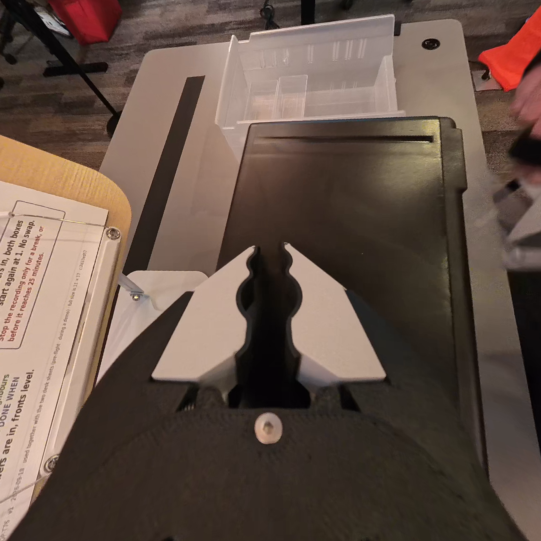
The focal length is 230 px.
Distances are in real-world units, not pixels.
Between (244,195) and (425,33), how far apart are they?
0.658m

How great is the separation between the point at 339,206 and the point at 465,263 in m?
0.083

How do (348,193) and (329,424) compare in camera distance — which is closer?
(329,424)

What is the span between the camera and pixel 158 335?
7.5 cm

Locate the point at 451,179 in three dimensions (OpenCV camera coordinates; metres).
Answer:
(0.122, -0.061, 0.153)

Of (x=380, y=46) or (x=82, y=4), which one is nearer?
(x=380, y=46)

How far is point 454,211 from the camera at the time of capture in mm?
147

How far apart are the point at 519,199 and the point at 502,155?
841 millimetres

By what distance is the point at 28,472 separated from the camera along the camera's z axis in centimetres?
16.9

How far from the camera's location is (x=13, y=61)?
1.950 meters

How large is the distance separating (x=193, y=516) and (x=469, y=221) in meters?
0.471

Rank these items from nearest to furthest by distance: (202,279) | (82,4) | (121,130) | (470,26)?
(202,279), (121,130), (470,26), (82,4)

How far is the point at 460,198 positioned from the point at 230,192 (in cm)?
36.6

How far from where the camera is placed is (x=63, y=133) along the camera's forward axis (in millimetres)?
1611

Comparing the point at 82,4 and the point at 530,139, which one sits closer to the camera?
the point at 530,139

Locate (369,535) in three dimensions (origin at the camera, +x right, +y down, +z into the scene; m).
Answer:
(0.016, 0.043, 0.036)

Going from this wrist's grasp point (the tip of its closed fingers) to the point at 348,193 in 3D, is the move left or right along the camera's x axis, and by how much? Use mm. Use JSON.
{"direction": "right", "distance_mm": 55}

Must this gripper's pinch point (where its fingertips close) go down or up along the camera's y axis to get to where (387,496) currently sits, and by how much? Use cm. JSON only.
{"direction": "down", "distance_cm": 5.5}

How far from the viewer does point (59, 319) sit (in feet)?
0.652

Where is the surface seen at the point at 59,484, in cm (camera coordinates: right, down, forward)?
(-4.1, 4.2, 4.5)

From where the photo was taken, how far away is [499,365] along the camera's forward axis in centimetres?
29.6

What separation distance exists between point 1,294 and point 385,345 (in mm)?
278

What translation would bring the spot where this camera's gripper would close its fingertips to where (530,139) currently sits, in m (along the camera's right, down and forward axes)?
(0.221, -0.096, 0.042)

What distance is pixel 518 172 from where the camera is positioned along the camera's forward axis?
0.217 metres

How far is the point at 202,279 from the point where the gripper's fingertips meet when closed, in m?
0.265

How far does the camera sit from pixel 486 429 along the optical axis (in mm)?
279

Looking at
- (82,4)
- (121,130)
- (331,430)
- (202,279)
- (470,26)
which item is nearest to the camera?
(331,430)
